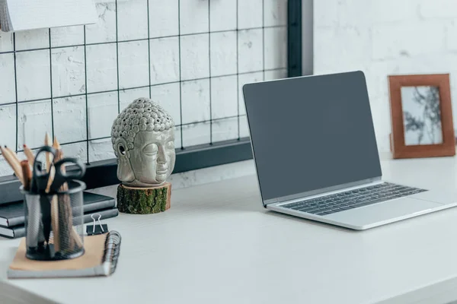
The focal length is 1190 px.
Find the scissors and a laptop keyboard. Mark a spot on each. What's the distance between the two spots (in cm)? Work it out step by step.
Scissors: pixel (55, 184), depth ≈ 159.2 cm
Laptop keyboard: pixel (352, 199), depth ≈ 193.6 cm
Difference across the image ≈ 43.5 cm
Depth difference = 193.6 - 159.2 = 34.4 cm
Straight-line distance = √(difference across the image² + depth difference²) = √(43.5² + 34.4²) = 55.5 cm
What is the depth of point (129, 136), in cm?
186.7
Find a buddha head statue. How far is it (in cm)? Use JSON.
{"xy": [144, 144], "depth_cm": 186.4}
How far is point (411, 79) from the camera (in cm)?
231.6
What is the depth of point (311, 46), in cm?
229.8
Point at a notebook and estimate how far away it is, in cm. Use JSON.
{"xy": [75, 267], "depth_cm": 157.7}
